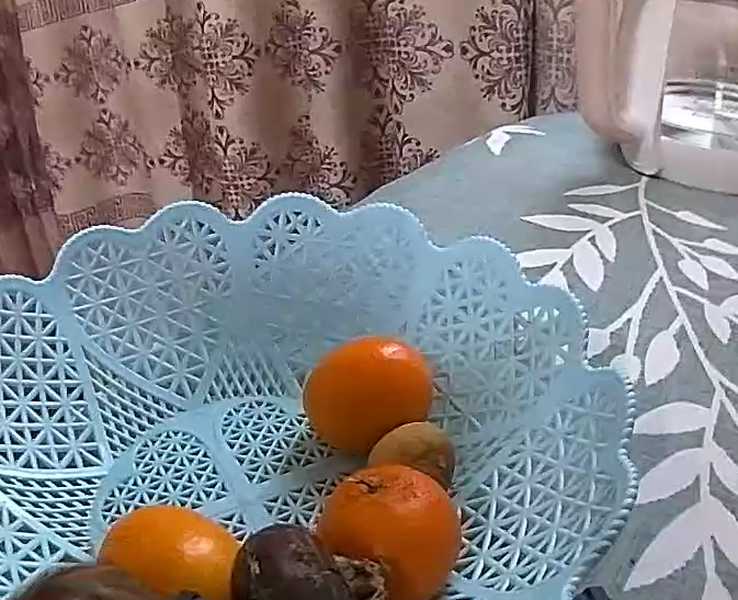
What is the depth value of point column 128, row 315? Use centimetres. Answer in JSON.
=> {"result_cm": 24.7}
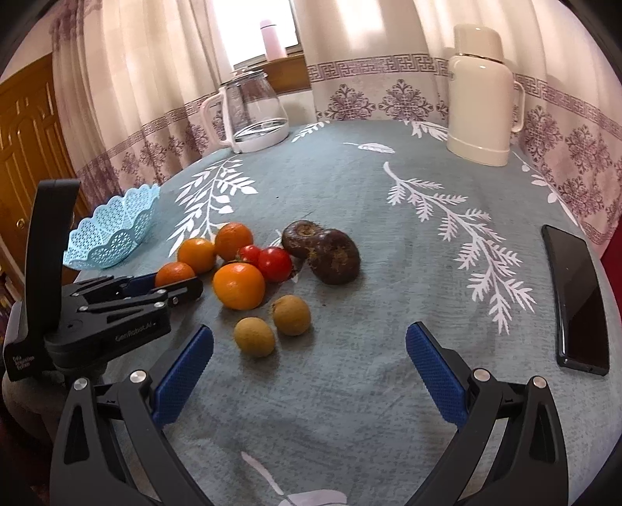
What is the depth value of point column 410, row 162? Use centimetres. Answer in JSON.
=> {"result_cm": 31.3}
